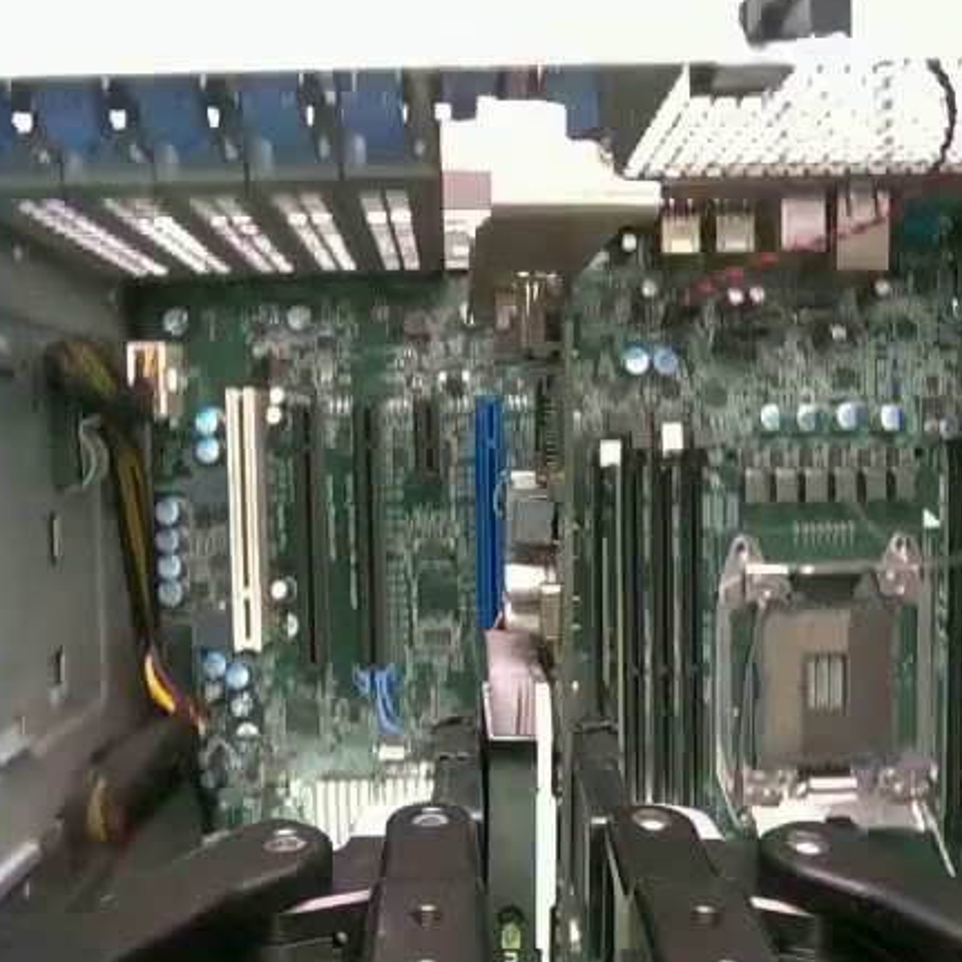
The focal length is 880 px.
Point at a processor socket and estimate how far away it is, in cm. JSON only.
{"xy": [822, 675], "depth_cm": 30.6}
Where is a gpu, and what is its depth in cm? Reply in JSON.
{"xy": [516, 755], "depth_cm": 13.8}
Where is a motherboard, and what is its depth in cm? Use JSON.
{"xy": [411, 597], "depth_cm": 30.5}
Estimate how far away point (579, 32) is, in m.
0.15
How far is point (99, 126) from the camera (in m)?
0.18
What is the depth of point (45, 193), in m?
0.20
